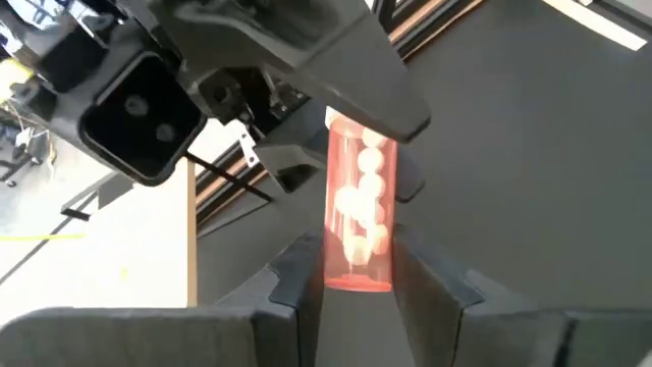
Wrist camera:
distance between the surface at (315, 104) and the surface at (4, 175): 482.3 cm
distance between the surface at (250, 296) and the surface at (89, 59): 11.8 cm
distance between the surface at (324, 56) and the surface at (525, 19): 40.4 cm
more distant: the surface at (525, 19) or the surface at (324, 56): the surface at (525, 19)
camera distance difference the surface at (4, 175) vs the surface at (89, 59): 338.3 cm
